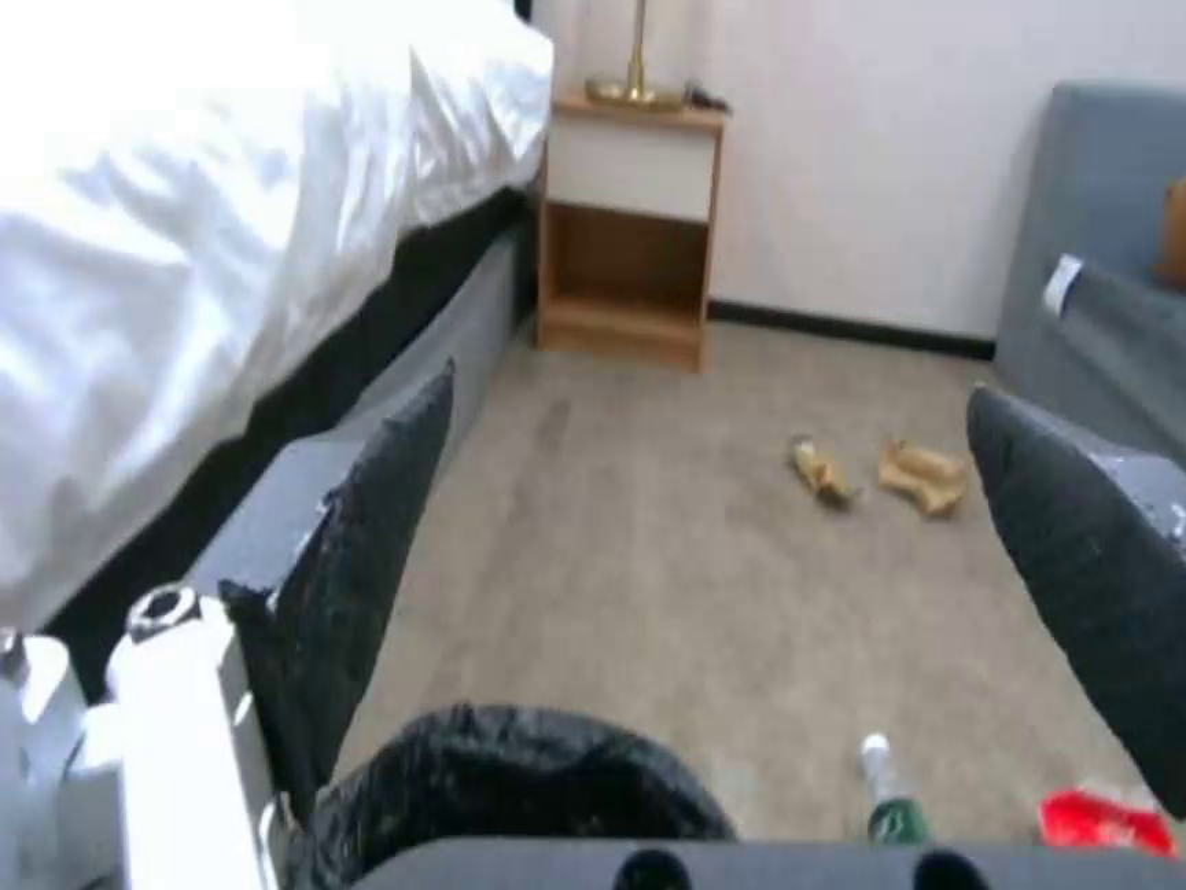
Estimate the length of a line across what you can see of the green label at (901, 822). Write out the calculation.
True span ≈ 5.2 cm
Opposite edges: (869, 822), (924, 822)
Span in pixels = 924 - 869 = 55 px
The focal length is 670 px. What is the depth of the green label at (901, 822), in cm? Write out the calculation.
Depth = focal length × true span / span in pixels = 670 × 5.2 / 55 = 63.3 cm
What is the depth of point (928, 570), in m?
1.09
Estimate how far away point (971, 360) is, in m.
1.85
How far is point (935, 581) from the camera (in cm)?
106.7
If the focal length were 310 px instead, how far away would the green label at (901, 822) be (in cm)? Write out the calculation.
Depth = focal length × true span / span in pixels = 310 × 5.2 / 55 = 29.3 cm
